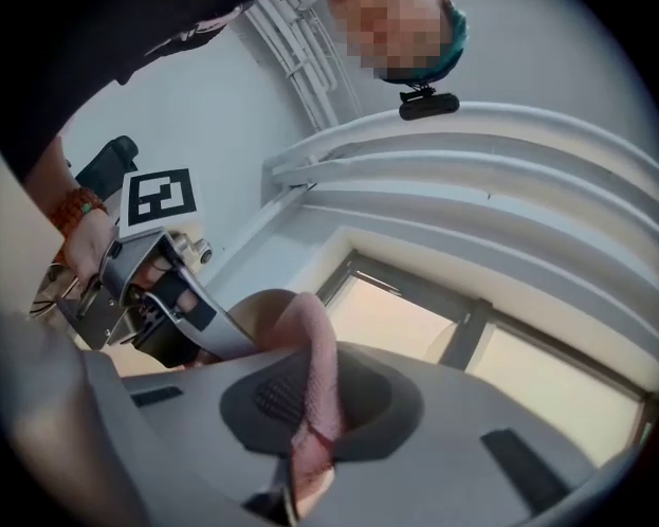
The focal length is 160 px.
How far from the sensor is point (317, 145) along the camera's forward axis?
33.17 inches

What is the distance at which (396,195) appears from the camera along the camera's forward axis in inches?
33.19

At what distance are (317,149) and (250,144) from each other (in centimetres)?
96.9

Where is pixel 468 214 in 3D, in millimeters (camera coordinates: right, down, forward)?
(660, -234, 612)

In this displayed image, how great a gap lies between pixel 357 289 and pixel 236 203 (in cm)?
140.8

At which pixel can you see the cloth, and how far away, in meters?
(317, 375), 0.080 meters

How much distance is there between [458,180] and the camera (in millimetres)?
500

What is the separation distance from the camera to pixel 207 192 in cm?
120.2

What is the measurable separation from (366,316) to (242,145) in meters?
1.871

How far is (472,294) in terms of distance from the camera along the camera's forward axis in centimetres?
65.9

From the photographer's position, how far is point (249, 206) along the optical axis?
151.3 cm

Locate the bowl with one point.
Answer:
(248, 311)

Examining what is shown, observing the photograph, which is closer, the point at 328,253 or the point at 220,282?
the point at 328,253

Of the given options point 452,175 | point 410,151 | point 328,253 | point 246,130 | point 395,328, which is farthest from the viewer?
point 246,130

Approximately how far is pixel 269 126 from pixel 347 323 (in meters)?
2.008

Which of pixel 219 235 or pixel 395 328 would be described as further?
pixel 219 235

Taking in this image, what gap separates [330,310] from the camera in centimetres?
108.7

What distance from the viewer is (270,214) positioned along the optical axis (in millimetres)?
1313

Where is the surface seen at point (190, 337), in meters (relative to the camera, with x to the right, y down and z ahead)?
(-0.099, 0.053, 0.087)
